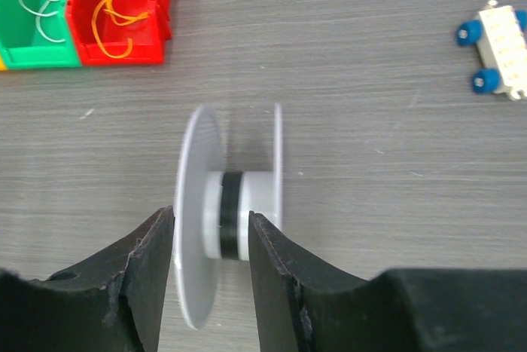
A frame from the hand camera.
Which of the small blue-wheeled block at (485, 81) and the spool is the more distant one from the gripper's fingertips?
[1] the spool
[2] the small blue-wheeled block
2
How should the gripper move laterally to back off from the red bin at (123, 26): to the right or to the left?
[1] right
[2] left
1
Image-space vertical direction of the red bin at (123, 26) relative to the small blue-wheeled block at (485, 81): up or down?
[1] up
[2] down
1
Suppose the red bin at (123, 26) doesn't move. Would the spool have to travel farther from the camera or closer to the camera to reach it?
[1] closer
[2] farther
2
